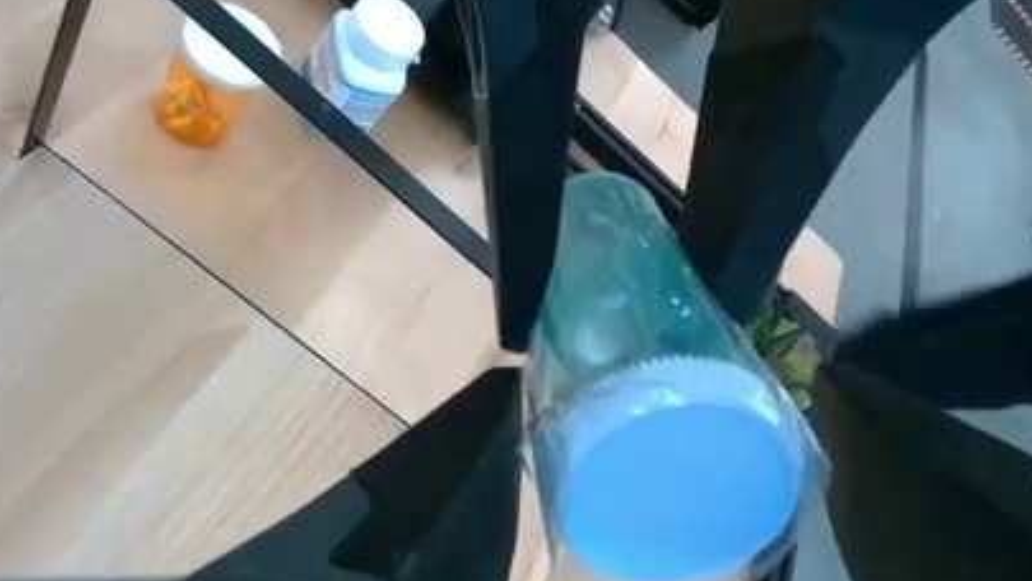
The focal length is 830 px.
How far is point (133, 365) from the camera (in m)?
0.329
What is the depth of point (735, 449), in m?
0.088
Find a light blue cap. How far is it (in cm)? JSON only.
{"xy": [681, 452], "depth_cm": 8.7}
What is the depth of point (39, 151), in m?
0.341
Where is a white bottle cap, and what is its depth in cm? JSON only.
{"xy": [380, 21], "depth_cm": 43.0}
